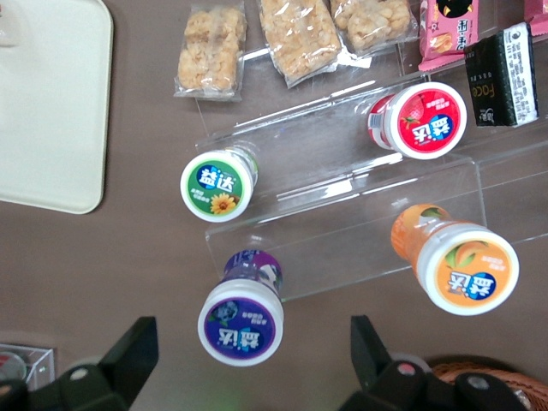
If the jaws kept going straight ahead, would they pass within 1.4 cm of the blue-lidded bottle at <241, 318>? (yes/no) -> no
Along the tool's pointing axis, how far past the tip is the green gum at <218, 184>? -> 10.4 cm
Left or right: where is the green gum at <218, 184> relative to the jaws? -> left
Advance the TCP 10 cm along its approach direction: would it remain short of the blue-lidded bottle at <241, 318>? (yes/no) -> no
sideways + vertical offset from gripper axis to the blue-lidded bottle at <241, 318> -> left 1.3 cm and down 2.4 cm
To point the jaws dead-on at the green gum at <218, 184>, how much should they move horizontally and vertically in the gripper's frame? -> left 3.6 cm and up 5.7 cm
